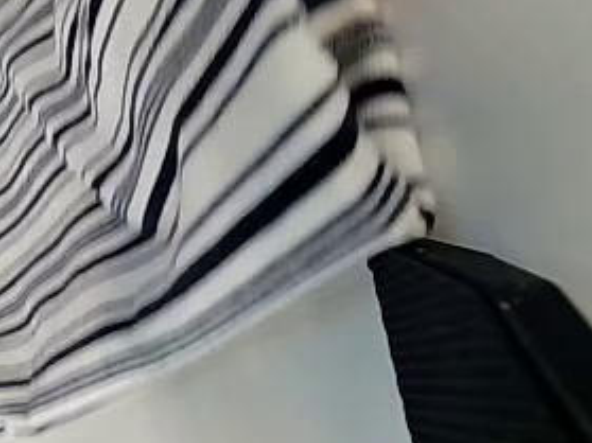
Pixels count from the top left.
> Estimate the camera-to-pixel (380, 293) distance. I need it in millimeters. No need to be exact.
around 92 millimeters
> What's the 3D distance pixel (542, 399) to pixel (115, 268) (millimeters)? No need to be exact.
around 103 millimeters
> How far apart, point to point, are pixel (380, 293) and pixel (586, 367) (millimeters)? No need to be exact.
around 31 millimeters
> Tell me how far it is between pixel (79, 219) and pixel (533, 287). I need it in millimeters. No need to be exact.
around 115 millimeters
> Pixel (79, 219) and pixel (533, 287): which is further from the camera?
pixel (79, 219)
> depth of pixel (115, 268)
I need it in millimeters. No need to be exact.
around 144 millimeters
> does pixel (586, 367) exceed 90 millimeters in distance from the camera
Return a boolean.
false
